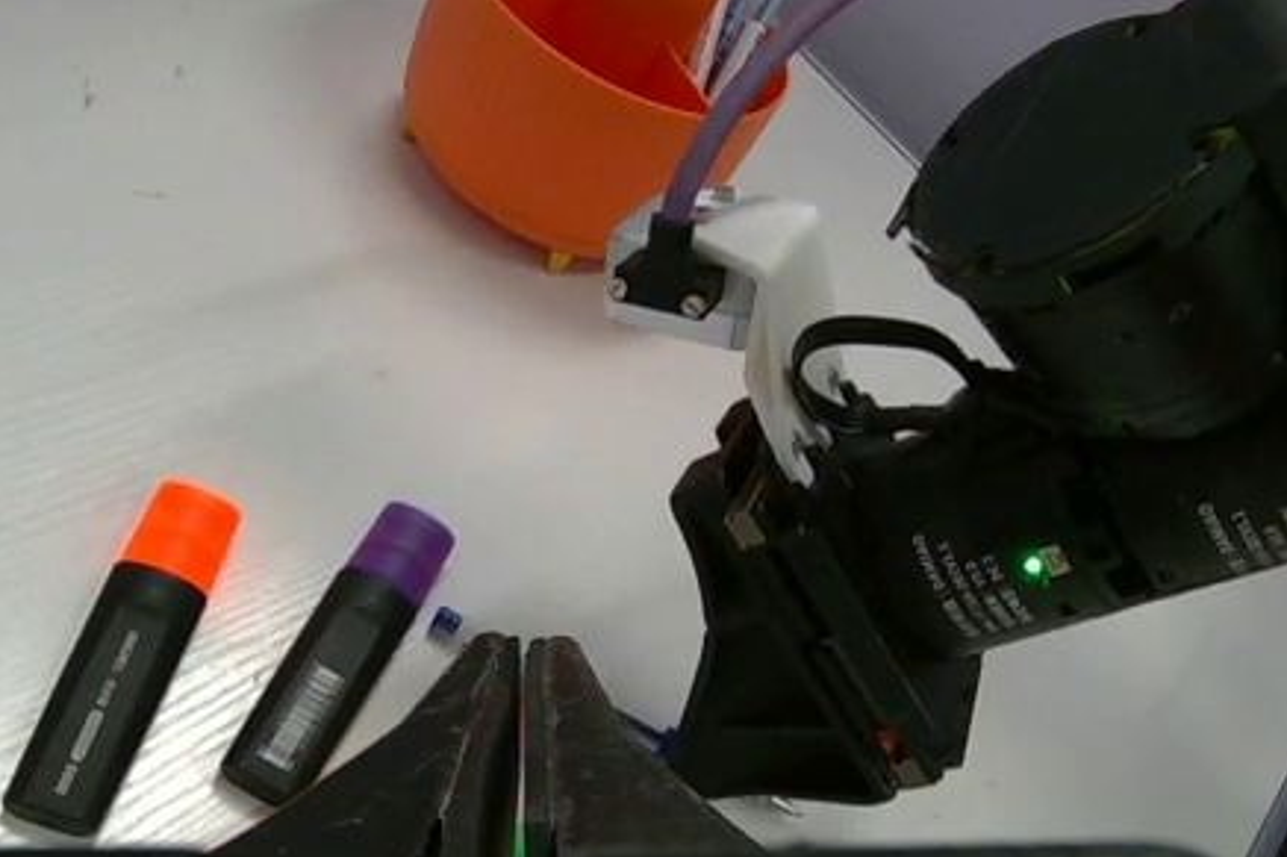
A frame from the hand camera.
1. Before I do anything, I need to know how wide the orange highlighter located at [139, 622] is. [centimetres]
2.5 centimetres
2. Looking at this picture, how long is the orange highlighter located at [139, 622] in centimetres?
10.3 centimetres
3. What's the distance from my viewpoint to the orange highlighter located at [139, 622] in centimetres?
30.9 centimetres
